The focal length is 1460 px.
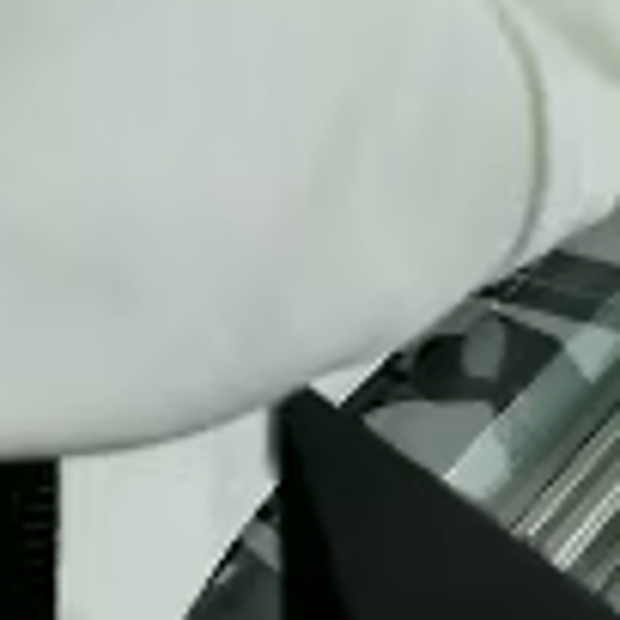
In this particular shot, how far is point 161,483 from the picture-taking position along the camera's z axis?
311 millimetres

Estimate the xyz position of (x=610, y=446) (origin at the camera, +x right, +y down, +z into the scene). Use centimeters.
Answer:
(11.5, 5.2, 58.2)

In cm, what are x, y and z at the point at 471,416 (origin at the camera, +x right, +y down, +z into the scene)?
(5.0, 3.3, 46.7)

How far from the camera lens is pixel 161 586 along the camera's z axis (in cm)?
33.3

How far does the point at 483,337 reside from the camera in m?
0.457

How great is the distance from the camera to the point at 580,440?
57.2cm

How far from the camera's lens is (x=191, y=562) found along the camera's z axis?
0.339 m

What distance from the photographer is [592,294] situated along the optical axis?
0.492 metres

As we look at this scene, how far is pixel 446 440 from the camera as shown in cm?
46.0

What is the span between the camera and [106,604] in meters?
0.318

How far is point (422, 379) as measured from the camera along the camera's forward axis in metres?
0.446
